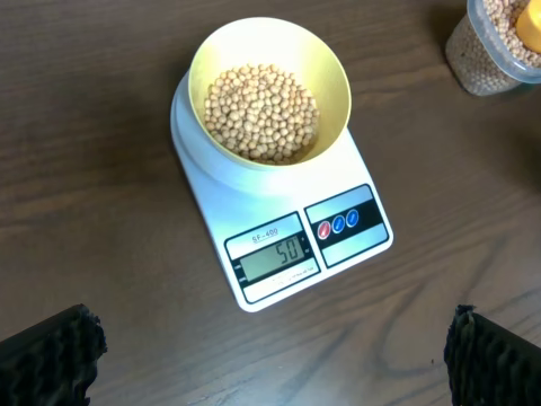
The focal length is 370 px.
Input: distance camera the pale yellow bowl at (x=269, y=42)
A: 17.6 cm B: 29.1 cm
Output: B
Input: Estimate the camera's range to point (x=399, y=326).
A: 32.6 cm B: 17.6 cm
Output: A
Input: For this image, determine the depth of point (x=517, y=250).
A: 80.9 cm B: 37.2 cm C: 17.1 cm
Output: B
